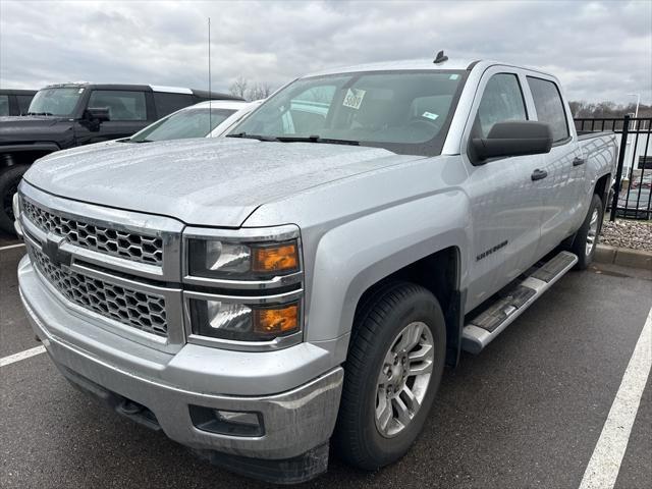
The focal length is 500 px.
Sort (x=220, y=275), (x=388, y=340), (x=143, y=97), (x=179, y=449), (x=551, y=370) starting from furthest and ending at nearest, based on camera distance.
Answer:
1. (x=143, y=97)
2. (x=551, y=370)
3. (x=179, y=449)
4. (x=388, y=340)
5. (x=220, y=275)

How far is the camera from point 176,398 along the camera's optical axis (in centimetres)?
171

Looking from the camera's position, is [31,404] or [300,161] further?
[31,404]

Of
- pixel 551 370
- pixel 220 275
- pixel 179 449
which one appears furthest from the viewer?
pixel 551 370

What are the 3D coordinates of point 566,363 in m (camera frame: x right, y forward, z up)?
(1.64, 3.42, -0.81)

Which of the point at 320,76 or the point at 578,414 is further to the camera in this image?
the point at 320,76

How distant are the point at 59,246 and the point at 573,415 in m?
2.75

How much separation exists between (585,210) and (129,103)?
21.6 feet

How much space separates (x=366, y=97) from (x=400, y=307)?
158 centimetres

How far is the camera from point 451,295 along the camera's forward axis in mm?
2545

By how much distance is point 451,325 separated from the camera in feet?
8.61

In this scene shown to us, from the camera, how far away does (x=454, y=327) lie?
2613mm

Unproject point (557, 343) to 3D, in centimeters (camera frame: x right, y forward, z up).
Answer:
(172, 372, -74)

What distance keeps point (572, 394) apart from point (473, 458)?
97 cm

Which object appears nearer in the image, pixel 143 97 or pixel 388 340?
pixel 388 340

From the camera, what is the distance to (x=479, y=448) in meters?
2.51

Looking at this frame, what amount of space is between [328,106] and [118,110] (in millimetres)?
5556

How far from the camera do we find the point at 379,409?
86.1 inches

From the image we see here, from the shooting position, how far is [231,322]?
1688 mm

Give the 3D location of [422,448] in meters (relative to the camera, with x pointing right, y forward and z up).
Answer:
(0.48, 2.51, -1.02)

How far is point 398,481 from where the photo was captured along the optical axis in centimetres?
229

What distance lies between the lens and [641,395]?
3.02 m

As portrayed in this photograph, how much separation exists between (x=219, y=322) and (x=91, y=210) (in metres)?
0.68
